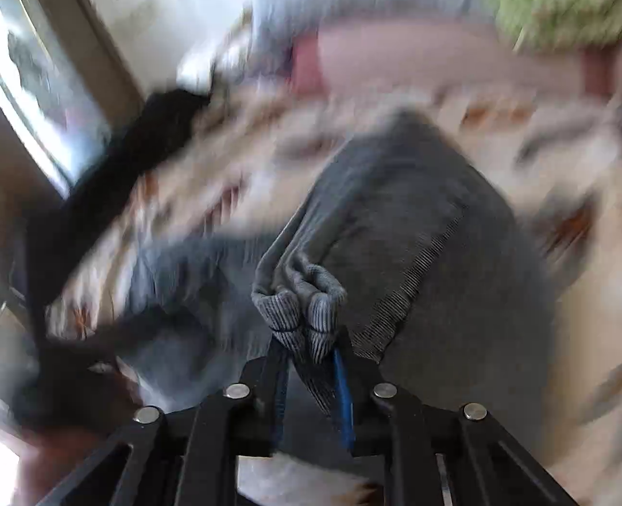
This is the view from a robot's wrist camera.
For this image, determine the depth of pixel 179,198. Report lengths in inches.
Roughly 19.0 in.
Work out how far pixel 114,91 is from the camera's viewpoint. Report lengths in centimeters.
94.8 cm.
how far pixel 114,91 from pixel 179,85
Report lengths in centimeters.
Around 56.4 cm, point to point.
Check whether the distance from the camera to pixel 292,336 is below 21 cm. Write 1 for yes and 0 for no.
1
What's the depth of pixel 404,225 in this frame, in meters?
The depth is 0.171 m.
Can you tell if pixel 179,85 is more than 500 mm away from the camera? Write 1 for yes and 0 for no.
1
